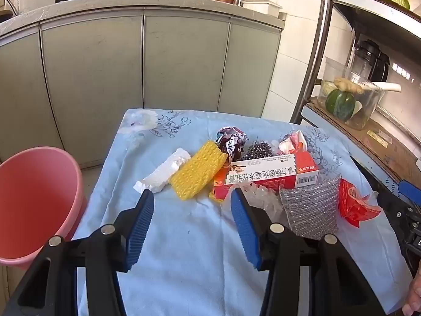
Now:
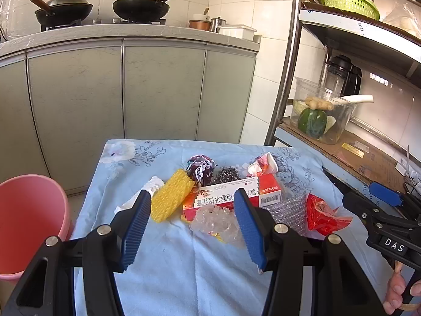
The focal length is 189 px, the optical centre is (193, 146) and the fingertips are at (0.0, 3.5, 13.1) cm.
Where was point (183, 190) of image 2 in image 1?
[215, 164]
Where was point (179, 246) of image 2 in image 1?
[205, 227]
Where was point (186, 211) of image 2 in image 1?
[216, 188]
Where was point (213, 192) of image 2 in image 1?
[246, 167]
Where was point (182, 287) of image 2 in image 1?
[207, 275]
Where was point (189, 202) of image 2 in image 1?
[220, 177]
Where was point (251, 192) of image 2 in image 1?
[288, 170]
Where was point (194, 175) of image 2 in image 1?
[225, 148]
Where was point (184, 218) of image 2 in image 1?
[213, 196]
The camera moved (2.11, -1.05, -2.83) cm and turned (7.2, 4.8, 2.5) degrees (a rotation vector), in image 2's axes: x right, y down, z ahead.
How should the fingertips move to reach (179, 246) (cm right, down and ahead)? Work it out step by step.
In image 1: (205, 227)
Lens distortion: too large to triangulate
Depth by eye ≈ 22.4 cm
Right of the camera ≈ -1.9 cm
Down from the camera ≈ 13.1 cm
Offset = (right, down, depth) - fingertips = (-1.9, 13.1, 22.4) - (0.0, 3.5, 13.1) = (-1.9, 9.6, 9.3) cm
Is that point where the fingertips would close? no
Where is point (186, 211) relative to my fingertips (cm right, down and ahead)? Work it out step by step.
In image 1: (216, 188)
Lens distortion: small
Without the rotation = (216, 188) rotated by (-7.2, -4.8, -2.5) degrees = (203, 213)
Parallax in x = 203 - 186 = 17 px
Pixels from centre = 203 - 193 = 10 px
Depth = (focal length · move right - pixels from centre · move ahead) / parallax = (189 · 2.11 - 10 · (-2.83)) / 17 = (398.79 - (-28.3)) / 17 = 427.09 / 17 = 25.1 cm
Right of the camera ≈ -1.1 cm
Down from the camera ≈ 9.1 cm
Offset = (right, down, depth) - fingertips = (-1.1, 9.1, 25.1) - (0.0, 3.5, 13.1) = (-1.1, 5.6, 12.0) cm
Is that point where the fingertips would close? no
